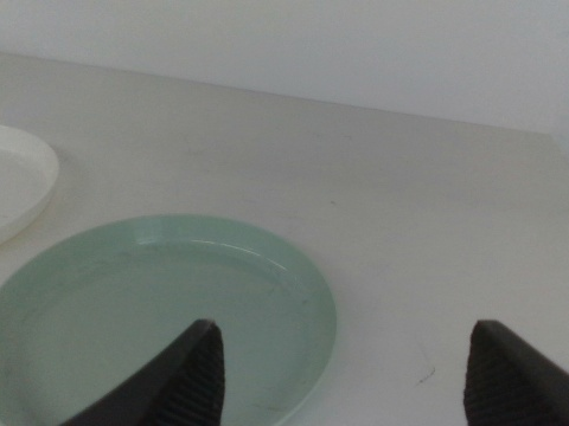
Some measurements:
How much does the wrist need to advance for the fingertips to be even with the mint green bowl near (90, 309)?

6.9 in.

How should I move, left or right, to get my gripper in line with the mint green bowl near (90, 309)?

Left.

